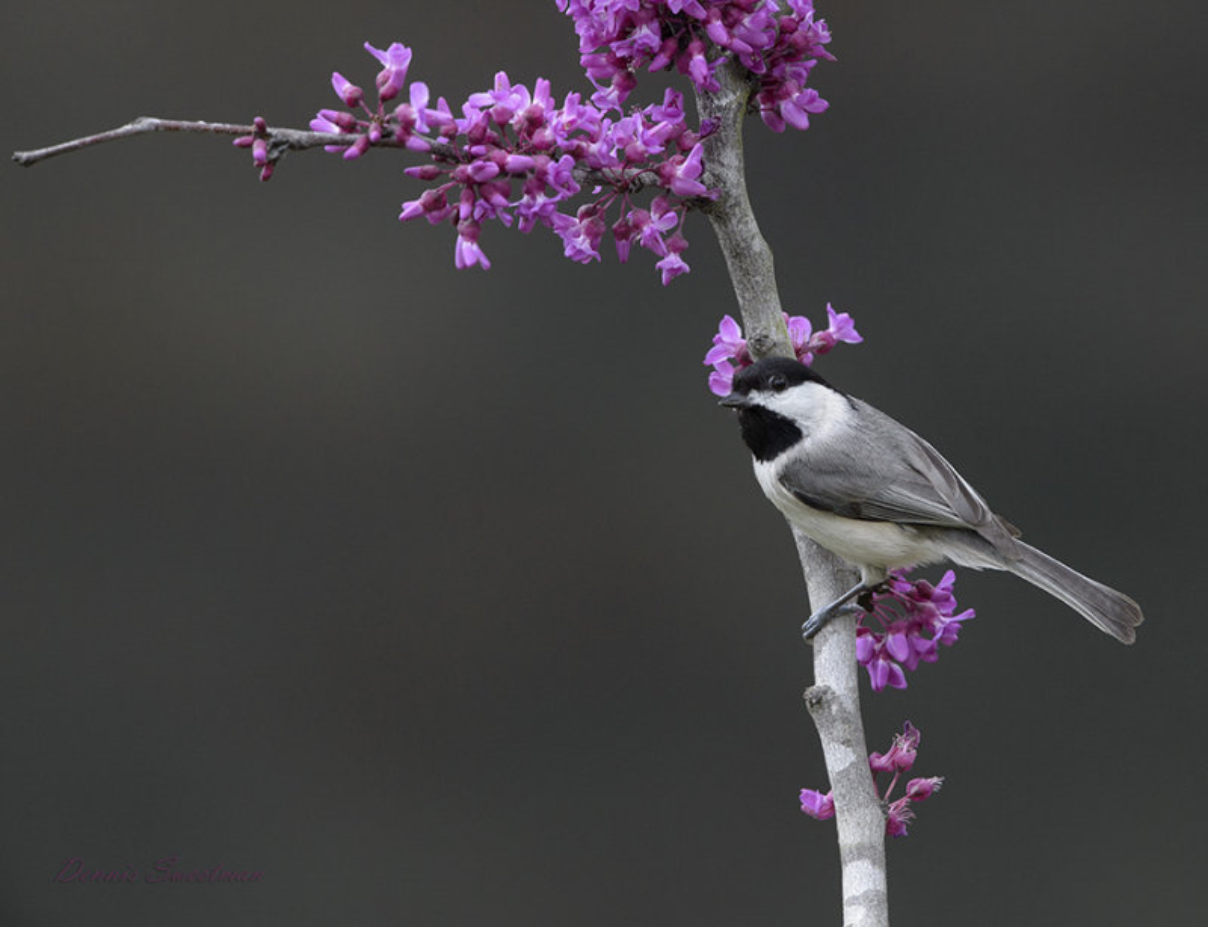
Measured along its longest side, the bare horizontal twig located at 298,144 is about 139 millimetres.
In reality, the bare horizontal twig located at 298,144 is 4 millimetres wide.
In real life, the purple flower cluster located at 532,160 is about 91 millimetres long.
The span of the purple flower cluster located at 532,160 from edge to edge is 44 millimetres.
